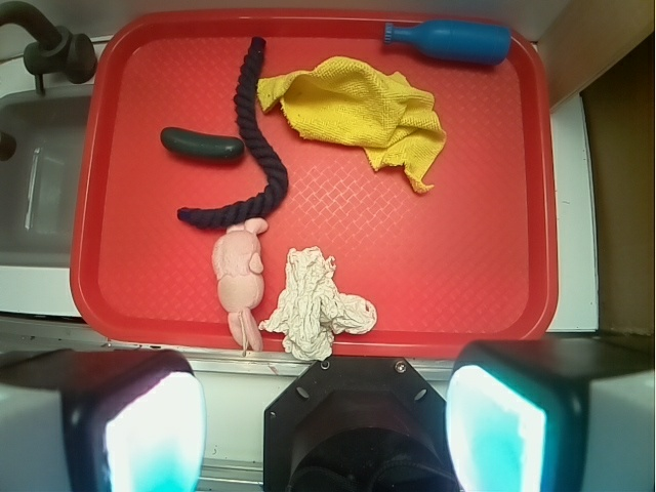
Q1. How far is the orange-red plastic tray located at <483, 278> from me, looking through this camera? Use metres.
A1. 0.285 metres

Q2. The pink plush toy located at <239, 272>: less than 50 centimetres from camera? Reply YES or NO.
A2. YES

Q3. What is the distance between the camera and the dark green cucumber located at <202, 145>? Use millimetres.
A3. 280 millimetres

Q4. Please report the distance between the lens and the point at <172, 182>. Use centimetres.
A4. 29.8 centimetres

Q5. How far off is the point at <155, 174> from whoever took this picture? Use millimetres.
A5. 299 millimetres

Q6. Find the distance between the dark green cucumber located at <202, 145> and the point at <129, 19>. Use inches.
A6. 6.3 inches

